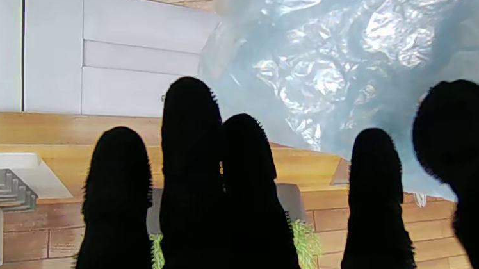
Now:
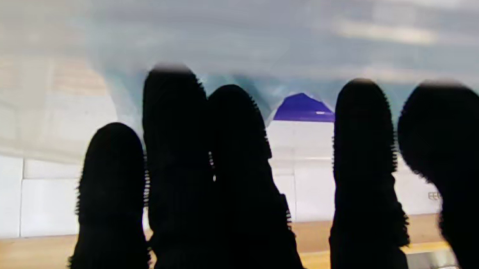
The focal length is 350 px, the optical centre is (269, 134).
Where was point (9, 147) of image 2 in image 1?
[71, 37]
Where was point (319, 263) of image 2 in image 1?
[311, 156]
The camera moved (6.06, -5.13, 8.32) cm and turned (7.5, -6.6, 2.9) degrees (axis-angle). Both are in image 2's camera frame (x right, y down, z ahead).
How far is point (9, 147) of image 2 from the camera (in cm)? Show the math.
Match in image 1: (71, 37)
Lens distortion: small
Corrected for the turn = (71, 37) rotated by (-7.5, 6.6, -2.9) degrees = (122, 97)
Disparity in x = 122 - 9 = 113 px
Pixels from centre = 122 - 269 = -147 px
Depth = (focal length × move right - pixels from centre × move ahead) / disparity = (350 × 6.06 - (-147) × 8.32) / 113 = (2121 - (-1223.04)) / 113 = 3344.04 / 113 = 29.6 cm
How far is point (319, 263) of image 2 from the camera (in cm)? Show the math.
Match in image 1: (311, 156)
Lens distortion: small
Corrected for the turn = (311, 156) rotated by (-7.5, 6.6, -2.9) degrees = (356, 200)
Disparity in y = 200 - 263 = -63 px
Pixels from centre = 200 - 134 = 66 px
Depth = (focal length × move down - pixels from centre × move ahead) / disparity = (350 × (-5.13) - 66 × 8.32) / (-63) = (-1795.5 - 549.12) / (-63) = -2344.62 / (-63) = 37.2 cm
